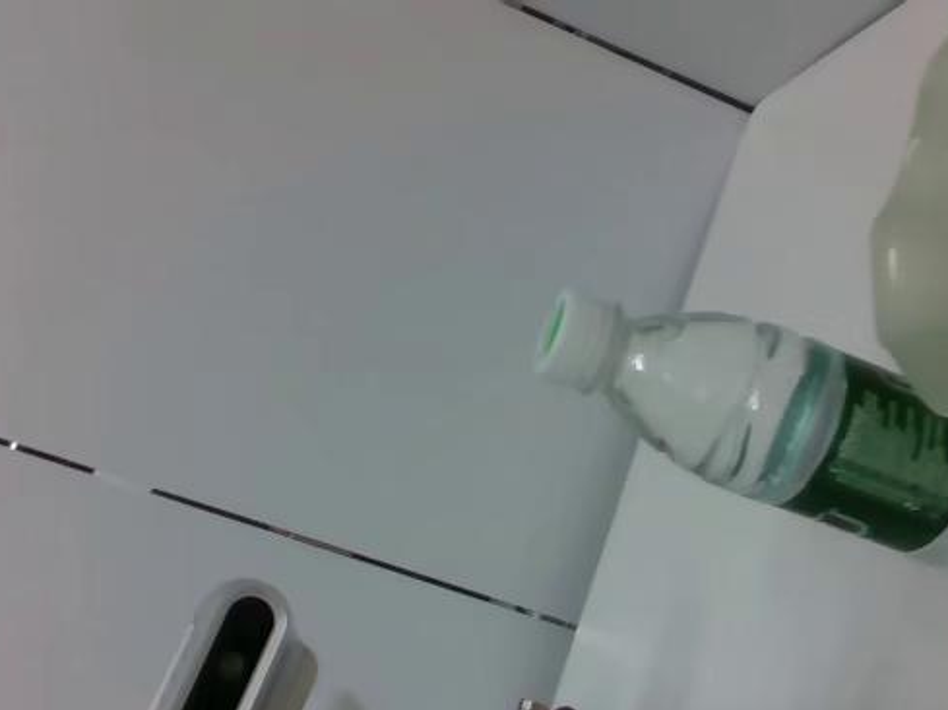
Which way should the bottle near <786, 421> be pushed to move it toward the nearest side edge of the photo, right or left?

Right.

From the camera's view, which side of the white cap near <584, 328> should you push, left or right, to slide it away from the bottle near <786, 421>?

Right.

